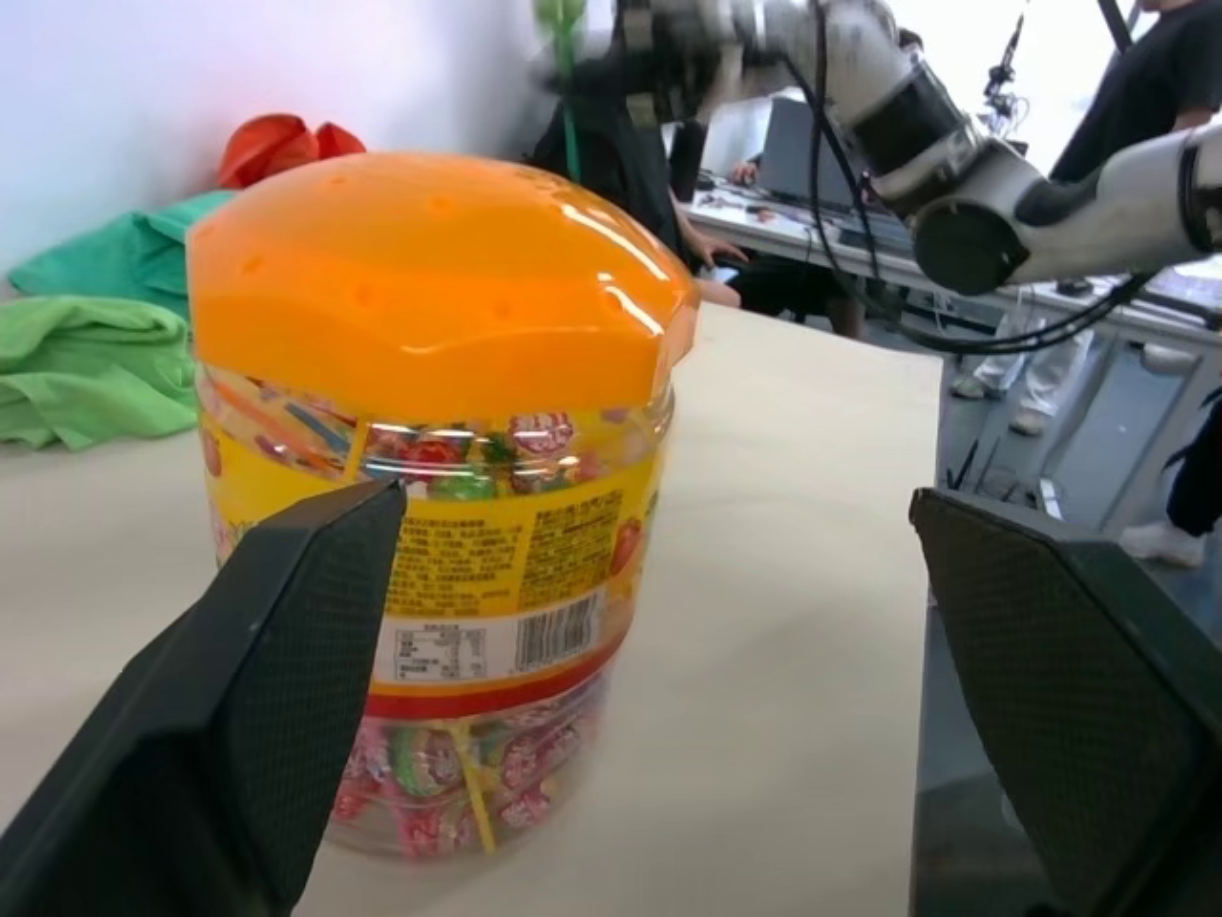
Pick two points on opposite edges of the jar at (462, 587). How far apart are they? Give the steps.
Real size ≈ 21.6 cm
Endpoints: (434, 155), (480, 849)
Apparent size = √((480 - 434)² + (849 - 155)²) = 696 px
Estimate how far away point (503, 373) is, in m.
0.156
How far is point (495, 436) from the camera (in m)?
0.165
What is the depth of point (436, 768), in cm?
22.0
